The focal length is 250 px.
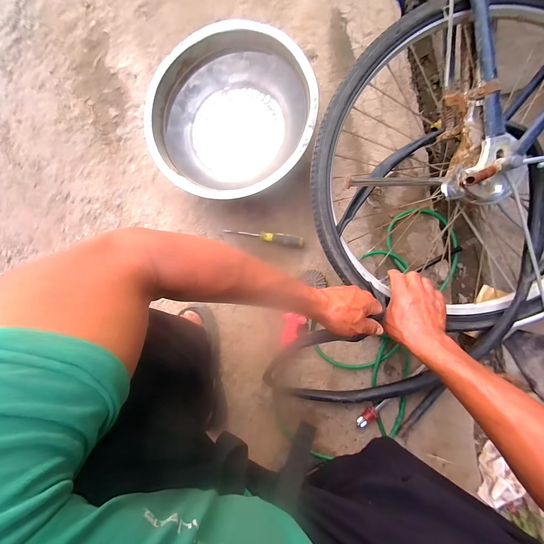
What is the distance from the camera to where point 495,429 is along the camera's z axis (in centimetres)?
28.2

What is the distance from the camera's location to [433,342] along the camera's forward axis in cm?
36.6

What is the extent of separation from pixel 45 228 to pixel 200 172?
1.687 ft

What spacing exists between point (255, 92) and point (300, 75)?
12.9 centimetres

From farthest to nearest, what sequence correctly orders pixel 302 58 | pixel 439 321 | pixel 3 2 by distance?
1. pixel 3 2
2. pixel 302 58
3. pixel 439 321

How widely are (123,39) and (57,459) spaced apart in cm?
100.4

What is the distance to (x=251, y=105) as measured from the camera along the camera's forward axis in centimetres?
60.7

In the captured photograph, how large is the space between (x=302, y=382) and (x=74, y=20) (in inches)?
47.62

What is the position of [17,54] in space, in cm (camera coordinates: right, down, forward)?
(-78.2, -66.8, 77.2)

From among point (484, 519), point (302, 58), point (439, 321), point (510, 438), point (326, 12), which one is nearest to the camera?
point (484, 519)

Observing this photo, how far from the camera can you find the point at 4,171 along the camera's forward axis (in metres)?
0.751

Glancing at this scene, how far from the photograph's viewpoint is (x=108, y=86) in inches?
28.34

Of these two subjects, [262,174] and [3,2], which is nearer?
[262,174]

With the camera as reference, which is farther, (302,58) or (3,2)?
(3,2)

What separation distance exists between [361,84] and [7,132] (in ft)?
3.336

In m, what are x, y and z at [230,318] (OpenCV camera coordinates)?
(-0.101, 0.115, 0.616)

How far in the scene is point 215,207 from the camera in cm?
63.6

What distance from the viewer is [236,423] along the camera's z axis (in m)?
0.600

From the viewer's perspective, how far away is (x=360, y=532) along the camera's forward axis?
0.274 m

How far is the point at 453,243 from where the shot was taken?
0.545 meters

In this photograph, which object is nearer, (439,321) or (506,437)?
(506,437)

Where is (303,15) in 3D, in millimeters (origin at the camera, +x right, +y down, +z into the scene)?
(79, -644, 630)

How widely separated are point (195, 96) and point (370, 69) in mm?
415
